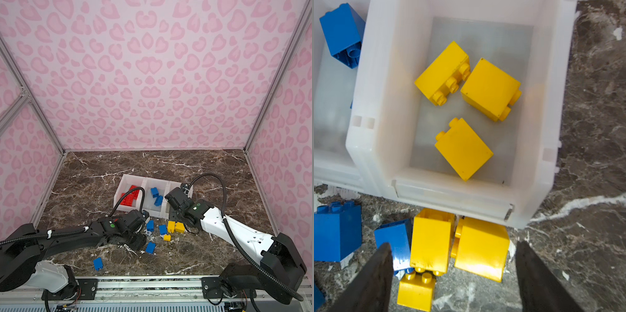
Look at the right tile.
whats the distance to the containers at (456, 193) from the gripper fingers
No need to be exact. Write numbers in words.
Seven centimetres.
